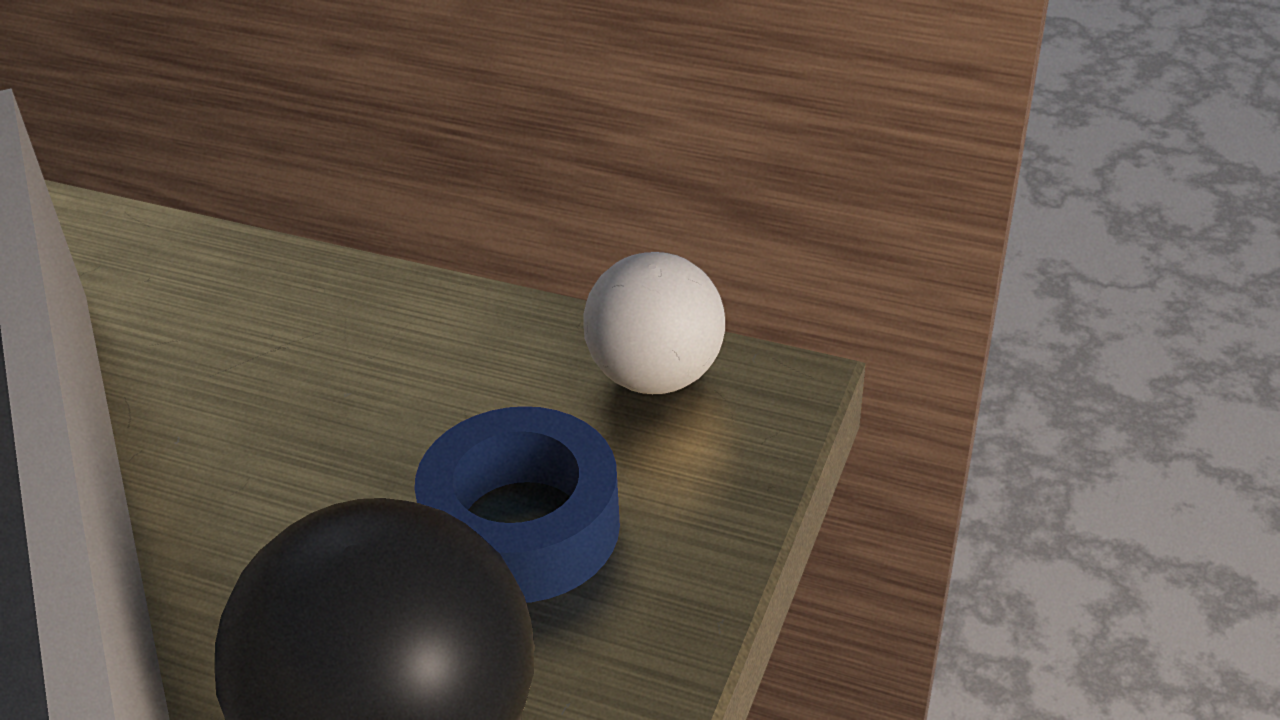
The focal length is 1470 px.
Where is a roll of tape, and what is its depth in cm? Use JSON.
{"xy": [536, 458], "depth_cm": 39.0}
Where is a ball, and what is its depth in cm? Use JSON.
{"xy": [654, 322], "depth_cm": 39.4}
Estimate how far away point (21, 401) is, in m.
0.315
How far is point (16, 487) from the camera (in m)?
0.396
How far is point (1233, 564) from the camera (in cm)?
119.1
